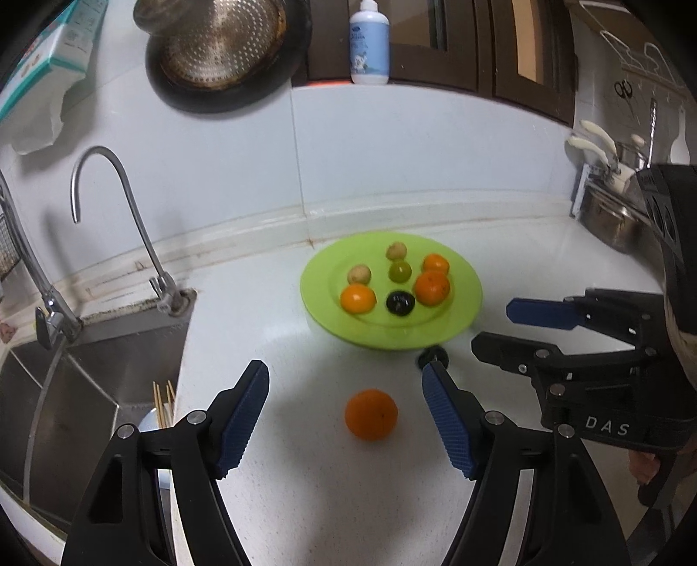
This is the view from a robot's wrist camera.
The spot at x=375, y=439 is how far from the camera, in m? 0.175 meters
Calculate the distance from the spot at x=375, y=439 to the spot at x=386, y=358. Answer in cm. 9.0 centimeters
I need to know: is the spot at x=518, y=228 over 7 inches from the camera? Yep
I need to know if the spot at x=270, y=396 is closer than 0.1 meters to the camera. Nope
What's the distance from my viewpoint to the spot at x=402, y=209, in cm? 42.6 centimeters
